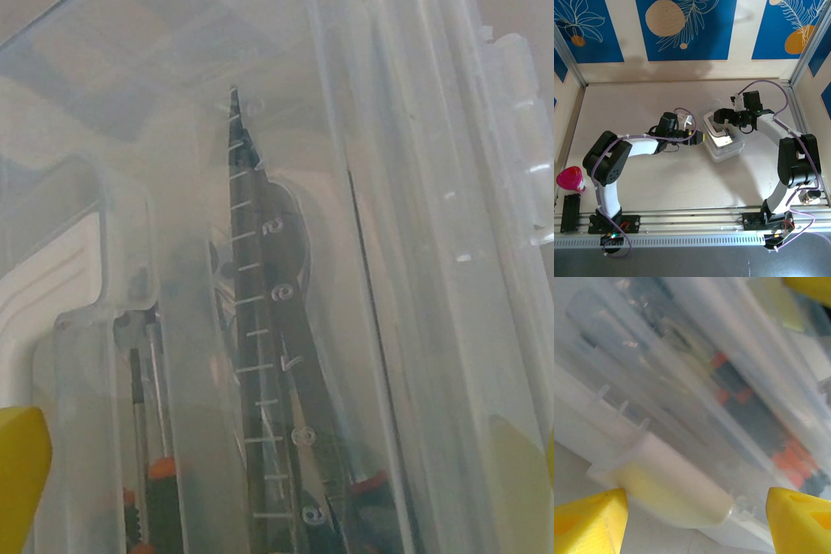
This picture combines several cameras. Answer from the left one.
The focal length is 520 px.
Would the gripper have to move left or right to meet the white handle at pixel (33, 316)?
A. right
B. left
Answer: B. left
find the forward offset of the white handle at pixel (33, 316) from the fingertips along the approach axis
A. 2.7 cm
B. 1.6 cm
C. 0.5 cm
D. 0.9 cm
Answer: A. 2.7 cm
